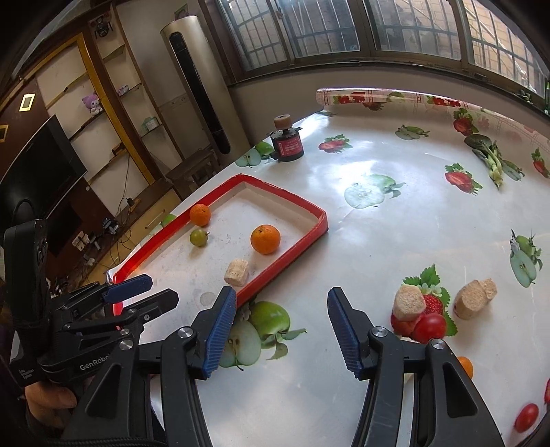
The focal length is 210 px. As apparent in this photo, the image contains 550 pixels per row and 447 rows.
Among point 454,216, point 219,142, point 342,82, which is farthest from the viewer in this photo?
point 219,142

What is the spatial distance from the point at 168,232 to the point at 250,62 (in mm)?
2140

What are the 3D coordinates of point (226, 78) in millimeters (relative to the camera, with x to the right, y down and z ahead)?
(-533, -1549, 1591)

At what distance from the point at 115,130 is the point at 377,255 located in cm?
216.1

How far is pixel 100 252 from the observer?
4.232 feet

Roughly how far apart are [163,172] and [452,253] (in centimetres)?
223.0

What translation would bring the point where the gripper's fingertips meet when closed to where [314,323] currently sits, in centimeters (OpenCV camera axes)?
(3.1, 4.6, 6.2)

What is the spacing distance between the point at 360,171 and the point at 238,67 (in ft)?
6.746

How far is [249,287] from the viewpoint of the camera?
0.201 m

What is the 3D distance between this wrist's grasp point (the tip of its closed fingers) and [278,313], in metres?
0.089

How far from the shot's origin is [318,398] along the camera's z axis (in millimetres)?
141

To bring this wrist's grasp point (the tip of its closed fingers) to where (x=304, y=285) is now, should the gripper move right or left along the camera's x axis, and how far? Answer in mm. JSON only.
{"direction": "right", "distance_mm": 24}

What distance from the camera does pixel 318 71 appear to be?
3.709 feet

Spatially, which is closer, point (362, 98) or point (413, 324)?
point (413, 324)

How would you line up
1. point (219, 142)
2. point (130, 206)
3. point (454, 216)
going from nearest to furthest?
point (454, 216), point (130, 206), point (219, 142)

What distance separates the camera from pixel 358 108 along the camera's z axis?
1.600 feet

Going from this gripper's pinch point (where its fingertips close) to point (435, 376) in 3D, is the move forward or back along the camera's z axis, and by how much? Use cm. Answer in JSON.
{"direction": "back", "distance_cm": 8.1}

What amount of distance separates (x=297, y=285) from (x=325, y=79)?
1502 mm

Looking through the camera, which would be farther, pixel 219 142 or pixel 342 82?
pixel 219 142

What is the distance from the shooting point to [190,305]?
0.234 meters

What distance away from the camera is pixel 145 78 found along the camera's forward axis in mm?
1216

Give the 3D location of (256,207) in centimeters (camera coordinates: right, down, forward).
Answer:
(-3.7, -4.7, 33.0)

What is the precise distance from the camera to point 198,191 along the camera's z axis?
38.8 cm

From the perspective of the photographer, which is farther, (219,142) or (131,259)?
(219,142)

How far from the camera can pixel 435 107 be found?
336 mm

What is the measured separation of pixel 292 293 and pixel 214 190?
9.15 inches

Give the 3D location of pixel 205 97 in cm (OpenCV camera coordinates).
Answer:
(-65.4, -121.5, 147.6)
